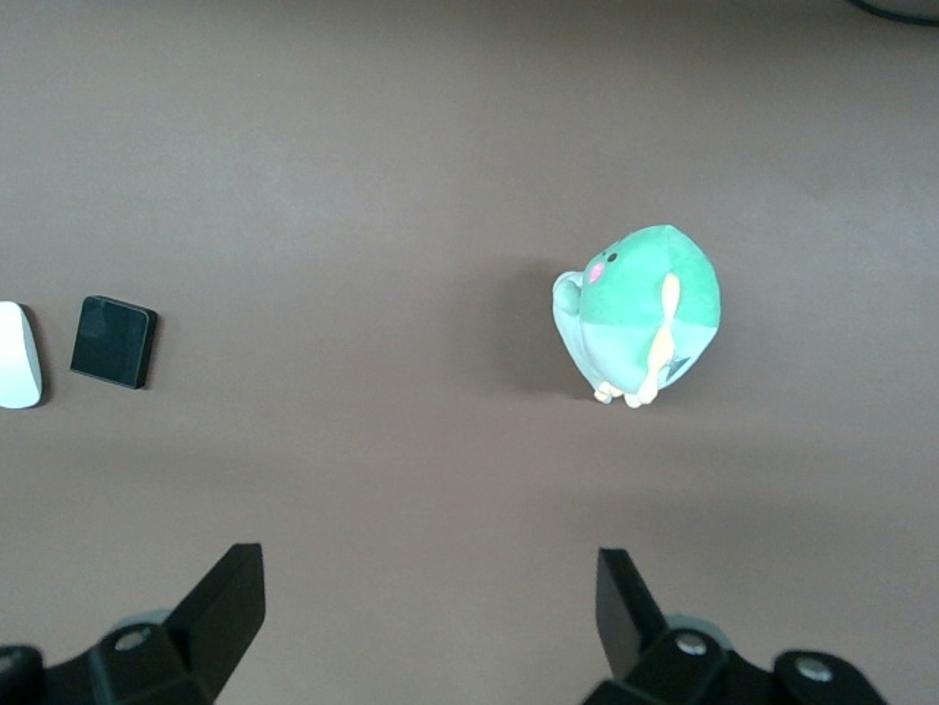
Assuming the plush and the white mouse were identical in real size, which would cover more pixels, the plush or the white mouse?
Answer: the plush
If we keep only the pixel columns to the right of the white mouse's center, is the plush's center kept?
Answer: yes
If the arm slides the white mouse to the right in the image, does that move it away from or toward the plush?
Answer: toward
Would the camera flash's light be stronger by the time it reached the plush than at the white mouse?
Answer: yes
